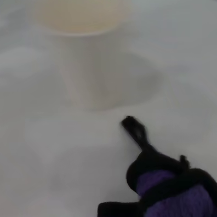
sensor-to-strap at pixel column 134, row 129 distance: 27.8 cm
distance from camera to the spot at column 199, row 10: 42.3 cm
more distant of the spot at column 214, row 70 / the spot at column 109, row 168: the spot at column 214, row 70
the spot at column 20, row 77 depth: 33.6 cm
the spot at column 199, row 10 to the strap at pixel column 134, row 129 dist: 22.1 cm
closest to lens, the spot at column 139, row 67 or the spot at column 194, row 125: the spot at column 194, row 125
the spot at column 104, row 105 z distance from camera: 30.5 cm
